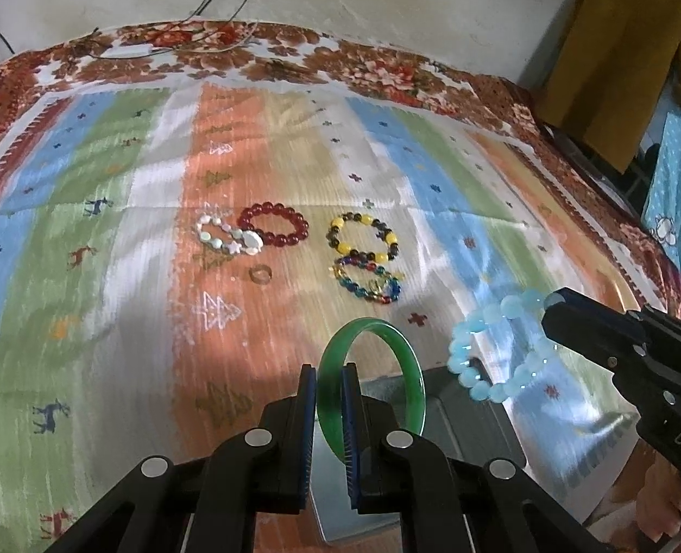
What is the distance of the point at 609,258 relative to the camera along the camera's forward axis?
0.59 meters

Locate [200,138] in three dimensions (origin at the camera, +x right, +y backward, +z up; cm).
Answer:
(-20.7, -43.8, 21.0)

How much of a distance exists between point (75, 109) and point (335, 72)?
638 mm

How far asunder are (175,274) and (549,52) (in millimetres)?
1612

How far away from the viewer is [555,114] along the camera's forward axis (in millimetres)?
956

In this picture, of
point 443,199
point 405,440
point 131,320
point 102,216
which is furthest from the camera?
point 443,199

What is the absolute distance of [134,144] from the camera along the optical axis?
396mm

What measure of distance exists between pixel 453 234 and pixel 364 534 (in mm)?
379

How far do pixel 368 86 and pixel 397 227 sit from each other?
1.851 feet

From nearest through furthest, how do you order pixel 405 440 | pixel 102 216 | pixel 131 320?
1. pixel 405 440
2. pixel 131 320
3. pixel 102 216

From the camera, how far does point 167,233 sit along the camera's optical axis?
12.17 inches

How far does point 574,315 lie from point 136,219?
379 mm

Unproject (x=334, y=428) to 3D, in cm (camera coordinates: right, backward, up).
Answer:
(-0.2, -11.3, -5.5)

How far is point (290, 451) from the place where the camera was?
0.07 m

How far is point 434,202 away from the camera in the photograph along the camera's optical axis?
0.48m

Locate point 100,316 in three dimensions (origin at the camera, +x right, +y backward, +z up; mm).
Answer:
(-202, -227, -31)

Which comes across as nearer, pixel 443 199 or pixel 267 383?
pixel 267 383

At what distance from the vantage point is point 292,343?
0.27 metres

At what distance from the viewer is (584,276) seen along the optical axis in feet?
1.67

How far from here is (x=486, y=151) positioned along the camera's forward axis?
29.15 inches

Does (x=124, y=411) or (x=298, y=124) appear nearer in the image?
(x=124, y=411)

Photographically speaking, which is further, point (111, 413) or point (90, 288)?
point (90, 288)

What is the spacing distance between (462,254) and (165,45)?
2.955ft
